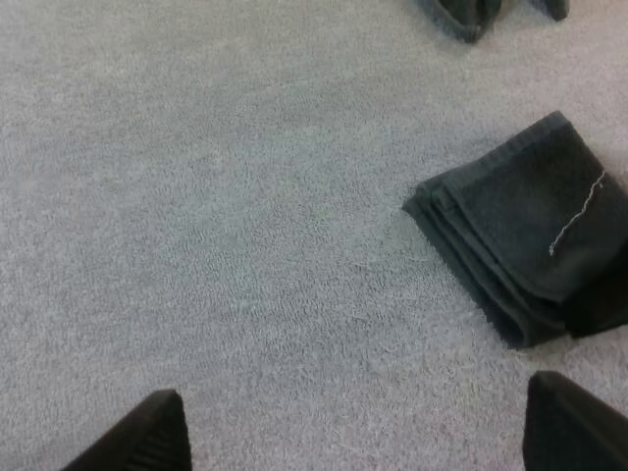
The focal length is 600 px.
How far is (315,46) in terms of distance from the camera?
49.2 centimetres

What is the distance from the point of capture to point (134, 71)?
0.462 meters

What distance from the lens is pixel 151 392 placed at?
34.0 centimetres

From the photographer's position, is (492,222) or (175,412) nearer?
(175,412)

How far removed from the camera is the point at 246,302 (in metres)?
0.372

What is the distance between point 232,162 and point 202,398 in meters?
0.170

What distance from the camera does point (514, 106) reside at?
0.476 meters

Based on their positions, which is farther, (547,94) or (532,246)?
(547,94)

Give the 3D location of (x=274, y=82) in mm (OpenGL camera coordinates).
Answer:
(-40, 128, -468)

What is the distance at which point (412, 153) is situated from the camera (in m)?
0.444

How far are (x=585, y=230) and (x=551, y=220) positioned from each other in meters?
0.022

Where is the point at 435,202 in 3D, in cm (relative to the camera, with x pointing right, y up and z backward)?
(7.4, 3.0, -40.5)

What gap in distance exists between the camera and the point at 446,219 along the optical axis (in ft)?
1.309

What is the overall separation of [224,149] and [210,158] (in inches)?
0.49

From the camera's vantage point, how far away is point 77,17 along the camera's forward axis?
1.593 ft

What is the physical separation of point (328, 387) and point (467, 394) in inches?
3.23

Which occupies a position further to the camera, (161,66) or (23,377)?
(161,66)

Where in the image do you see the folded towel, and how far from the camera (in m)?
(520, 226), 0.384 m
